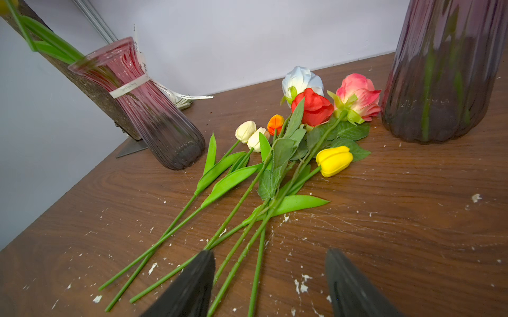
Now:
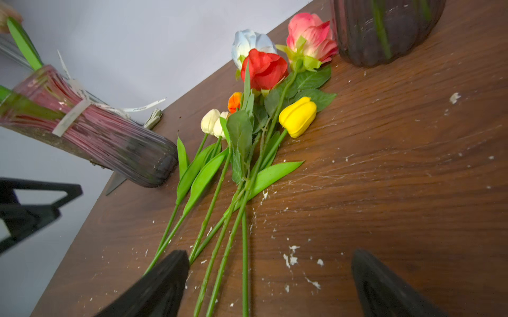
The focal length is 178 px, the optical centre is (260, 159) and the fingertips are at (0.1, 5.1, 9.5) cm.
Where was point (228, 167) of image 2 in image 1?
[257, 180]
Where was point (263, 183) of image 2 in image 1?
[287, 207]
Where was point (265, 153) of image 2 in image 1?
[296, 181]
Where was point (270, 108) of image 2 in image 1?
[310, 144]
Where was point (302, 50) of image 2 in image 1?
[351, 104]
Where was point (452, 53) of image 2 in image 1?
[480, 158]
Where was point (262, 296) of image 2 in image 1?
[267, 312]
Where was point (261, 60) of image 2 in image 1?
[312, 100]
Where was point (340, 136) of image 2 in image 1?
[367, 192]
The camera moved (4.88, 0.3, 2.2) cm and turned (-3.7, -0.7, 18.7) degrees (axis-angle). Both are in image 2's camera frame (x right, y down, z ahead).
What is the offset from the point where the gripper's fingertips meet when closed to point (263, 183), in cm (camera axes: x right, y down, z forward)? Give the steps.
Same point in image 1: (287, 207)
Lens distortion: small
Without the rotation = (287, 207) rotated by (3.7, 0.7, -18.7) degrees = (301, 184)
Shift in x = 301 - 263 = 38 px
Pixels from centre = 301 - 260 = 41 px
Depth = (focal length · move right - pixels from centre · move ahead) / shift = (178 · 4.88 - 41 · 2.2) / 38 = (868.64 - 90.2) / 38 = 778.44 / 38 = 20.5 cm
Right of the camera ≈ 0.3 cm
Down from the camera ≈ 2.6 cm
From the fingertips = (right, down, depth) - fingertips = (0.3, 2.6, 20.5) - (0.1, 5.1, 9.5) = (0.2, -2.5, 11.0) cm
Would closing now pinch that exact spot? no
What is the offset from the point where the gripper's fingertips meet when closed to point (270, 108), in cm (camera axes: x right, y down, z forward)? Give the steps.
Same point in image 1: (310, 144)
Lens distortion: small
Without the rotation = (310, 144) rotated by (3.7, 0.7, -18.7) degrees = (303, 117)
Shift in x = 303 - 270 = 33 px
Pixels from centre = 303 - 260 = 43 px
Depth = (focal length · move right - pixels from centre · move ahead) / shift = (178 · 4.88 - 43 · 2.2) / 33 = (868.64 - 94.6) / 33 = 774.04 / 33 = 23.5 cm
Right of the camera ≈ 1.3 cm
Down from the camera ≈ -6.2 cm
From the fingertips = (right, down, depth) - fingertips = (1.3, -6.2, 23.5) - (0.1, 5.1, 9.5) = (1.2, -11.3, 14.0) cm
Would closing now pinch that exact spot? no
